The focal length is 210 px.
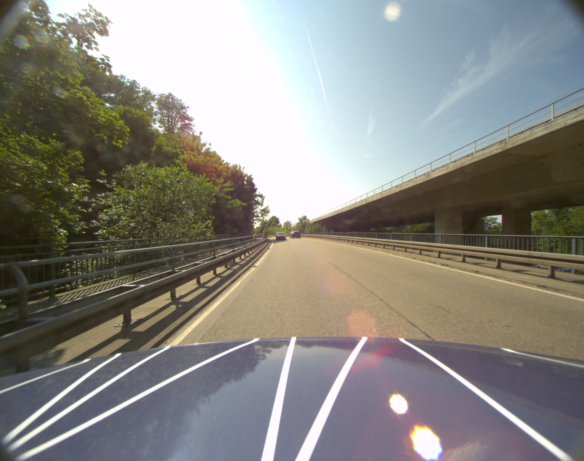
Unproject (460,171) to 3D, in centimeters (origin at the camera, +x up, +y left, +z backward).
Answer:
(539, -1537, -1897)

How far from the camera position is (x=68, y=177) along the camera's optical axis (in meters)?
6.47

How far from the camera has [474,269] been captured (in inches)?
290

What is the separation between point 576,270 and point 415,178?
22203 mm

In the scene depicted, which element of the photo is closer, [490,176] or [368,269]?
[368,269]

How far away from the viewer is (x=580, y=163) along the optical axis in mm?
13977

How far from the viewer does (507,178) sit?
18.3 metres

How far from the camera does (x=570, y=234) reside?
5928 cm

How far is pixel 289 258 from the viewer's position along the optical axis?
12619mm

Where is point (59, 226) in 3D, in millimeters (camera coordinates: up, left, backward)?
(92, 6069, -5539)

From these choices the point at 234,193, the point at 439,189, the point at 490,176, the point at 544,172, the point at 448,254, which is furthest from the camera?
the point at 234,193

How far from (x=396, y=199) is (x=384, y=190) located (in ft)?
11.0

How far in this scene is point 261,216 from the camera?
151 ft

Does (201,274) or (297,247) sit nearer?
(201,274)

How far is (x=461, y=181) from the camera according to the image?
873 inches

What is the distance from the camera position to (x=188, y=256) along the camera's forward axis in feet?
36.6

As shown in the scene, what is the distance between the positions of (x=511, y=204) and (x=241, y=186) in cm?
3988

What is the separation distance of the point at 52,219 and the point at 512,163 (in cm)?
2727

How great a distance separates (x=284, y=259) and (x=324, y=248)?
705 centimetres

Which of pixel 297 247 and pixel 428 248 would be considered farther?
pixel 297 247

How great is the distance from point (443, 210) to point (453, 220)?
1.77 meters

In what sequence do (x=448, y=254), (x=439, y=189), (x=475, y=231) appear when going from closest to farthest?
(x=448, y=254)
(x=439, y=189)
(x=475, y=231)

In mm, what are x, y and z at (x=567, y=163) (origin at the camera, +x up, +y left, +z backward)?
(4726, -19355, -14573)
